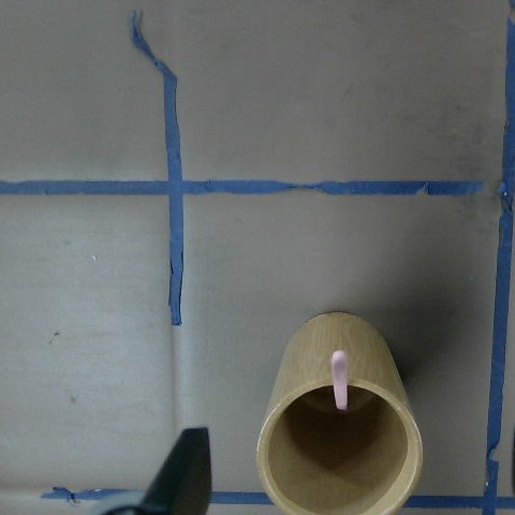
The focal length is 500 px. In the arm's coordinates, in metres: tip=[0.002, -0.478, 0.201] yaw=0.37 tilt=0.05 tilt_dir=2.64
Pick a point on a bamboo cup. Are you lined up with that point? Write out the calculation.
Bamboo cup: pixel (330, 460)
Going straight down, the gripper lands at: (351, 357)
Error right in the picture ≈ -0.013 m
Error up in the picture ≈ -0.076 m
Picture right, in the arm's axes = (cos(yaw), sin(yaw)) = (cos(0.37), sin(0.37)) = (0.932, 0.362)
Picture up, in the arm's axes = (-sin(yaw), cos(yaw)) = (-0.362, 0.932)
Move = error right × picture right + error up × picture up = -0.013 × (0.932, 0.362) + (-0.076) × (-0.362, 0.932) = (0.015, -0.076) m
Goal = tip + move = (0.002, -0.478) + (0.015, -0.076) = (0.017, -0.554) m
Length of the move = √(0.015² + (-0.076)²) = 0.077 m
Lined up (within 0.02 m)? 0.077 ≥ 0.02, so no
